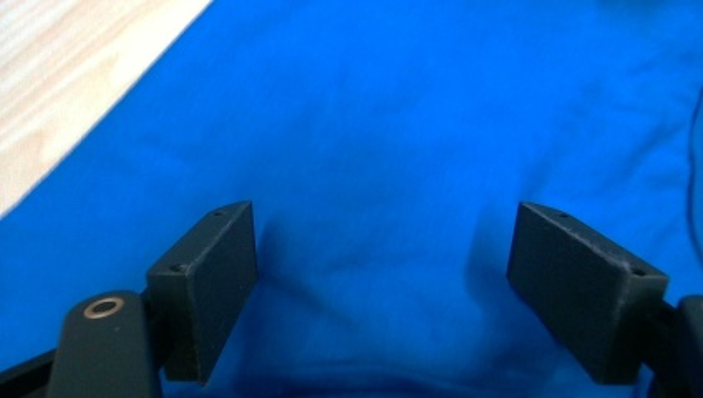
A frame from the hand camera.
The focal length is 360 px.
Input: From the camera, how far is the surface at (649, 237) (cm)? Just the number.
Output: 11.8
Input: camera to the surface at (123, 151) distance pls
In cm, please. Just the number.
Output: 12.0
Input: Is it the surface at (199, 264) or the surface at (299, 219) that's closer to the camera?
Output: surface at (199, 264)
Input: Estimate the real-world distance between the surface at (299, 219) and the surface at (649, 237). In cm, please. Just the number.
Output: 11.5
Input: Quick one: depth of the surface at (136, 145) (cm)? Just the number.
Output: 12.1
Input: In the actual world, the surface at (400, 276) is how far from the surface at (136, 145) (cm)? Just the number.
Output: 9.8
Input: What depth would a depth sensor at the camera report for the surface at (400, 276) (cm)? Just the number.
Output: 10.8
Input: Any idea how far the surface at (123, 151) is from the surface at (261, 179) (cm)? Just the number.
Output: 4.8
